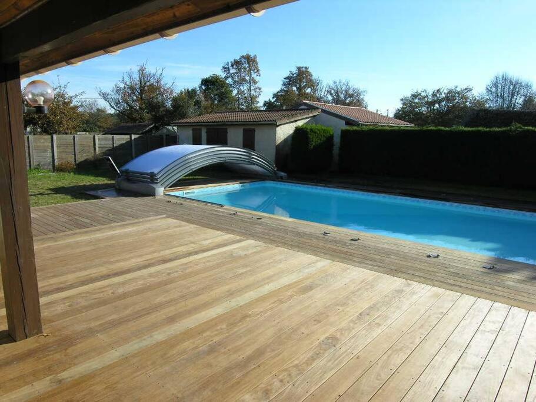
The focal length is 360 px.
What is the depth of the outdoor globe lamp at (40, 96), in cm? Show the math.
Opposite edges: (38, 79), (38, 113)
Physical span ≈ 25.0 cm
Apparent span = 113 − 79 = 34 px
Depth = focal length × physical span ÷ apparent span = 360 × 25.0 ÷ 34 = 264.7 cm
